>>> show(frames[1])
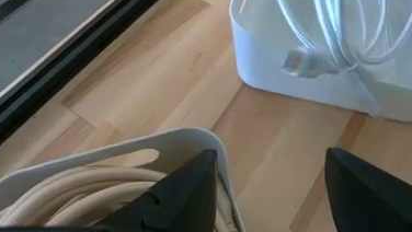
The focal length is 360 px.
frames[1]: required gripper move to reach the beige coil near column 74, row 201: Left by 94 mm, down by 53 mm and forward by 53 mm
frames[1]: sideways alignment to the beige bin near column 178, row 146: Left by 48 mm
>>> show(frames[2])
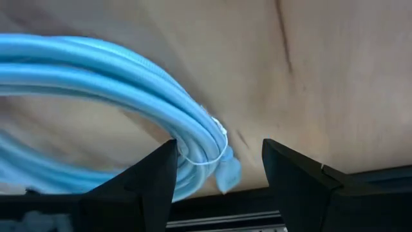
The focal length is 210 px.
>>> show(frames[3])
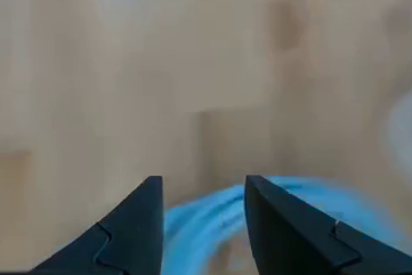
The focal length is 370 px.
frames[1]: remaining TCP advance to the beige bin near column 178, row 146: 97 mm
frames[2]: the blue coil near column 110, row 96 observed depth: 86 mm
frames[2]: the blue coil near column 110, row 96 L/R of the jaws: Left
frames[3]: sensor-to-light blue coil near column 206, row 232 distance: 174 mm
